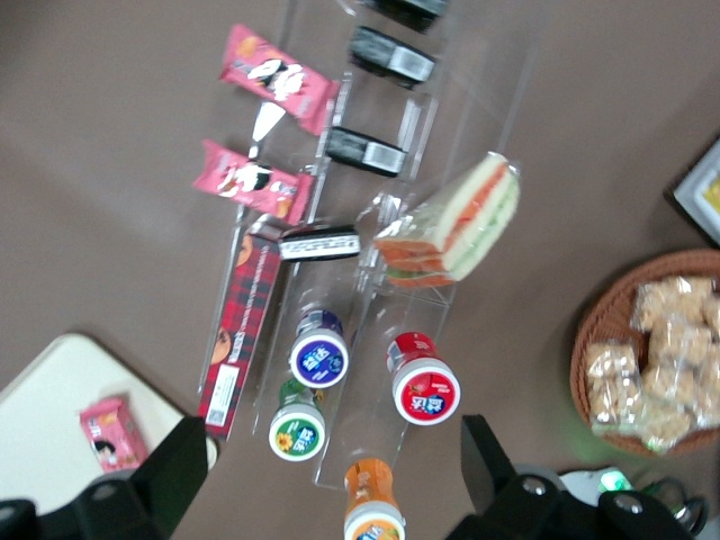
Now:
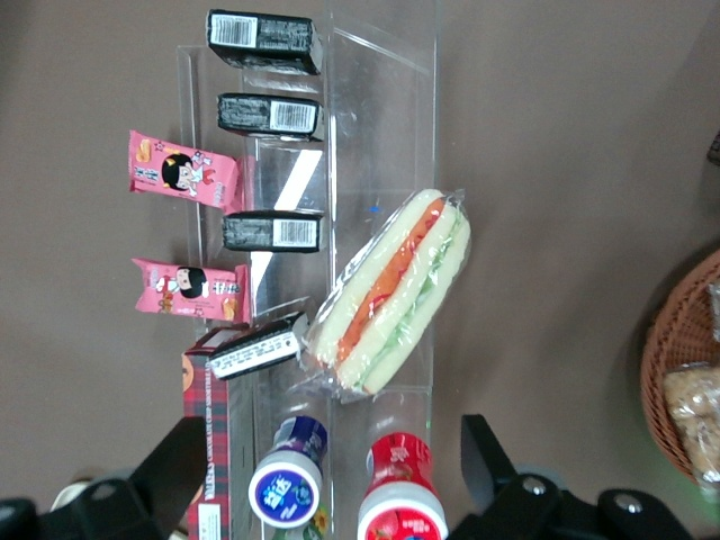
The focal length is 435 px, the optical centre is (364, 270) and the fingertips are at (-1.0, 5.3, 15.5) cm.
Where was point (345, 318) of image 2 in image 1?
[451, 221]
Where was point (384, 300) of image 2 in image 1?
[469, 221]
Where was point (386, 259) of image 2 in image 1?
[474, 190]
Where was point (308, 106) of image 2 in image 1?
[428, 60]
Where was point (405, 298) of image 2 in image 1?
[479, 225]
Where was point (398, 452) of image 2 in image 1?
[421, 344]
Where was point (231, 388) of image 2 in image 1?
[277, 273]
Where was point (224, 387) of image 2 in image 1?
[273, 270]
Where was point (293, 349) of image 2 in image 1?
[354, 249]
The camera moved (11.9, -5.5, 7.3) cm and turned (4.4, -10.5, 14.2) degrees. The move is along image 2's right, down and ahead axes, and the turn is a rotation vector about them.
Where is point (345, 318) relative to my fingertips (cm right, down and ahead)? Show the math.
Match in image 1: (451, 221)
Lens distortion: small
Without the rotation = (451, 221) rotated by (-4.4, 10.5, -14.2) degrees = (525, 222)
Parallax in x = 525 - 345 = 180 px
Pixels from centre = 525 - 364 = 161 px
Depth = (focal length * move right - pixels from centre * move ahead) / parallax = (435 * 11.9 - 161 * 7.3) / 180 = (5176.5 - 1175.3) / 180 = 4001.2 / 180 = 22.2 cm
Right of the camera = (x - centre x) * depth / focal length = (345 - 364) * 22.2 / 435 = -1.0 cm
Down from the camera = (y - centre y) * depth / focal length = (318 - 270) * 22.2 / 435 = 2.4 cm
From the fingertips = (right, down, depth) - fingertips = (-1.0, 2.4, 22.2) - (-1.0, 5.3, 15.5) = (0.0, -2.9, 6.7) cm
Would the fingertips close on that exact spot? no
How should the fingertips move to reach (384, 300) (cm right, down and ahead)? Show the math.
Match in image 1: (469, 221)
Lens distortion: small
Without the rotation = (469, 221) rotated by (-4.4, 10.5, -14.2) degrees = (544, 217)
Parallax in x = 544 - 384 = 160 px
Pixels from centre = 544 - 364 = 180 px
Depth = (focal length * move right - pixels from centre * move ahead) / parallax = (435 * 11.9 - 180 * 7.3) / 160 = (5176.5 - 1314) / 160 = 3862.5 / 160 = 24.1 cm
Right of the camera = (x - centre x) * depth / focal length = (384 - 364) * 24.1 / 435 = 1.1 cm
Down from the camera = (y - centre y) * depth / focal length = (300 - 270) * 24.1 / 435 = 1.7 cm
From the fingertips = (right, down, depth) - fingertips = (1.1, 1.7, 24.1) - (-1.0, 5.3, 15.5) = (2.1, -3.6, 8.6) cm
Would the fingertips close on that exact spot? no
